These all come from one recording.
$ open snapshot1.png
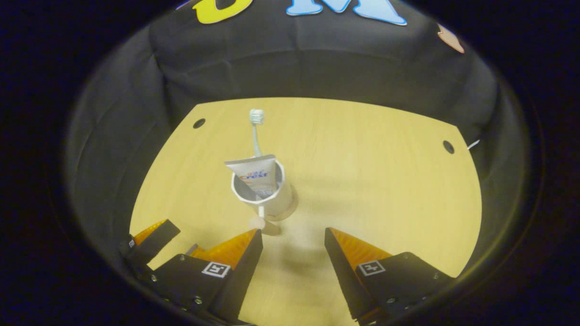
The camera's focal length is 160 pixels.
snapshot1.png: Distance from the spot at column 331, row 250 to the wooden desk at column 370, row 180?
211mm
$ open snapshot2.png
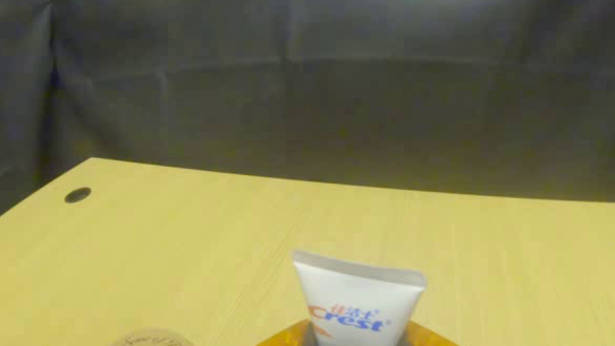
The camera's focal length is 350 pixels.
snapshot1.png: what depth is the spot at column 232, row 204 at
289mm, roughly.
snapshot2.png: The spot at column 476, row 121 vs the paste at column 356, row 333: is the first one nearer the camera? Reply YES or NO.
NO
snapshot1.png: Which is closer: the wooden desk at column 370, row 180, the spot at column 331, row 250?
The spot at column 331, row 250 is nearer.
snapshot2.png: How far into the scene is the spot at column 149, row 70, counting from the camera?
About 627mm.
